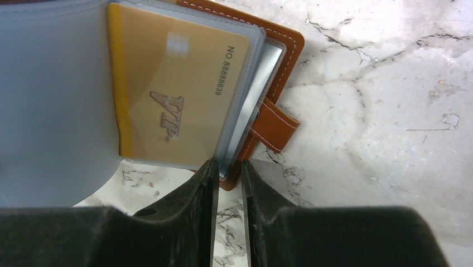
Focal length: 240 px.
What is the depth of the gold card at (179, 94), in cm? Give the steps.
Actual size ≈ 5.5 cm
Edge pixels: (113, 78), (228, 107)
Size in pixels = √((228 − 113)² + (107 − 78)²) = 119 px
Distance = focal length × actual size / size in pixels = 240 × 5.5 / 119 = 11.1 cm
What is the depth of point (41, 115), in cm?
8.5
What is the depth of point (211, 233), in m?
0.115
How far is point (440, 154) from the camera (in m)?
0.116
